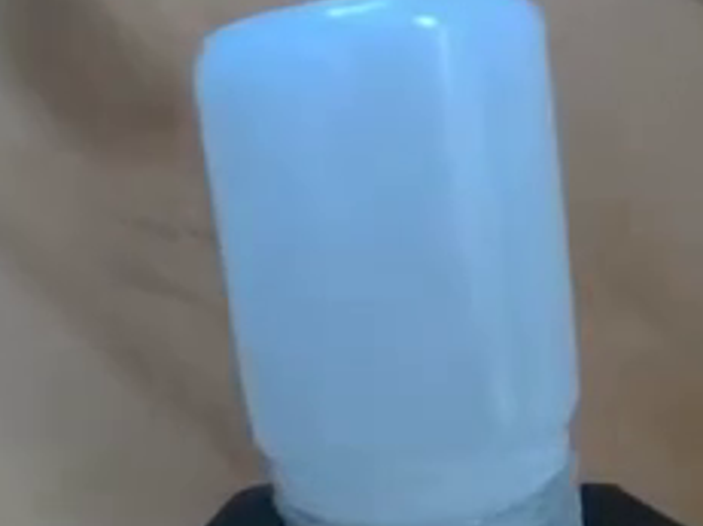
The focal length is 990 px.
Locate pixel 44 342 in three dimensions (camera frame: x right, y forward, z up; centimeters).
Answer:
(-4.6, 14.6, -1.2)

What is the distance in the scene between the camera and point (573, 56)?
0.12m

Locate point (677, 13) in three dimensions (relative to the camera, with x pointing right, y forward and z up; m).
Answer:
(0.038, 0.120, 0.029)

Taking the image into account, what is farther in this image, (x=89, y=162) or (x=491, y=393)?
(x=89, y=162)

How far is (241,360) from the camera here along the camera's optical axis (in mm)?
97

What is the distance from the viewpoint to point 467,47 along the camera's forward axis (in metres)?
0.09

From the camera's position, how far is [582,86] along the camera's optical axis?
0.12m

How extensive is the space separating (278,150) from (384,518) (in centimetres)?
3.4

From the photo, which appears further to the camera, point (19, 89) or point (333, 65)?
point (19, 89)

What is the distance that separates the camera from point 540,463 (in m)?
0.09

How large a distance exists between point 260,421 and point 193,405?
0.156 feet

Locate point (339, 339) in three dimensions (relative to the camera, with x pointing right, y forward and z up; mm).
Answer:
(-1, 88, -7)

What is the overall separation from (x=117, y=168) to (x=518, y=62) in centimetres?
6.9

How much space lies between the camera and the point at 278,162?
88 millimetres

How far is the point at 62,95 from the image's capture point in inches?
5.54

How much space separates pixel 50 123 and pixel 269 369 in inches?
2.64

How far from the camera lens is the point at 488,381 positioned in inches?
3.48

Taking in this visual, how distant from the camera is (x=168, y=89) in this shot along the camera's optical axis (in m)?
0.14

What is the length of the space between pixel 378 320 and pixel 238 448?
0.197 ft
